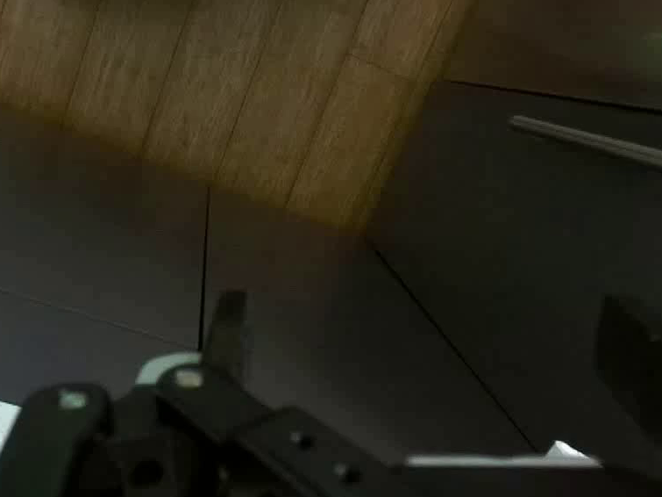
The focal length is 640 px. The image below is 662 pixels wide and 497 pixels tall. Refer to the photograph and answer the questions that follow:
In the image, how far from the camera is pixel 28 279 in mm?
499

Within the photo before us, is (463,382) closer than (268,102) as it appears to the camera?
Yes

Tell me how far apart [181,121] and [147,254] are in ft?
1.418

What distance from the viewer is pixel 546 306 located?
63.6 cm

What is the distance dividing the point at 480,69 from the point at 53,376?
776 mm

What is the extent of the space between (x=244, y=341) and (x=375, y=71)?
0.987 meters

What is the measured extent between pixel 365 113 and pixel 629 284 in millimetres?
621

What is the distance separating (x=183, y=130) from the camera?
3.376 feet

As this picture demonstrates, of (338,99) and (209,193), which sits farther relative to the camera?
(338,99)

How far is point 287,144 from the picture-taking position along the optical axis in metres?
1.068

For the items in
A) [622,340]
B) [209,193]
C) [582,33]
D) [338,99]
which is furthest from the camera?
[338,99]

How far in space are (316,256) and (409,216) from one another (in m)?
0.186

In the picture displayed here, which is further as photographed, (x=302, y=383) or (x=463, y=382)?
(x=463, y=382)

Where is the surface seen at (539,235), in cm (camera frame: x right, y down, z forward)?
(21.9, -1.3, 68.9)

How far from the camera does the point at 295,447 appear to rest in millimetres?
90

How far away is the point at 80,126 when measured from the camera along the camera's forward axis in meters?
0.998

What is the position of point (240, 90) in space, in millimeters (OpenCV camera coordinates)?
(-146, -256, 1031)

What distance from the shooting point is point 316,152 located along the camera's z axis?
1.082 meters

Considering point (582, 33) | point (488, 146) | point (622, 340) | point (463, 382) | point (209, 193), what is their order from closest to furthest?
point (622, 340), point (463, 382), point (582, 33), point (488, 146), point (209, 193)

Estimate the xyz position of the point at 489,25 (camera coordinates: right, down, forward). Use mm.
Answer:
(243, -344, 1002)

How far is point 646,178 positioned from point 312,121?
596mm

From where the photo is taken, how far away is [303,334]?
645 millimetres

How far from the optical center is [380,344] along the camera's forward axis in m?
0.702
